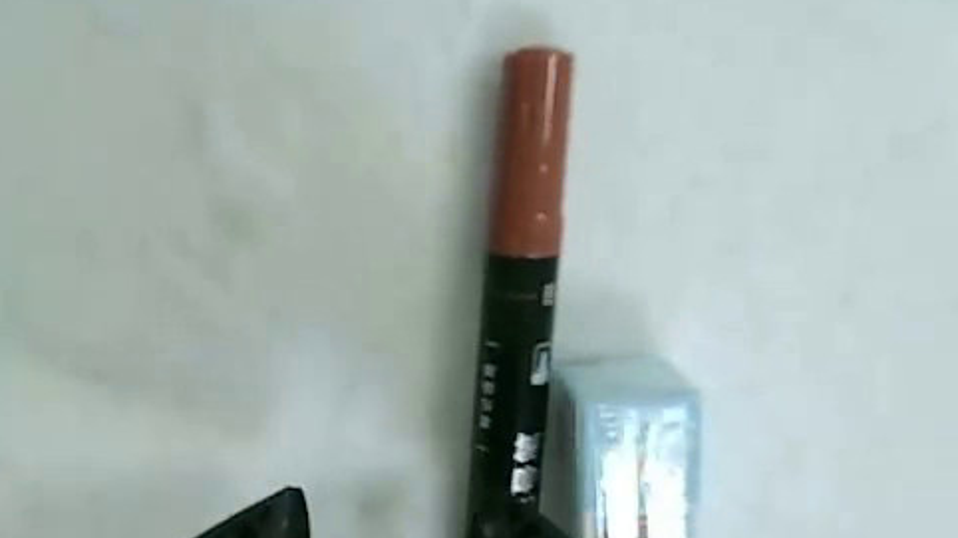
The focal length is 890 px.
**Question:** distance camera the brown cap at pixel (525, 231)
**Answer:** 115 millimeters.

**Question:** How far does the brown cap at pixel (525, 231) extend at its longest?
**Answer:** 25 millimeters.

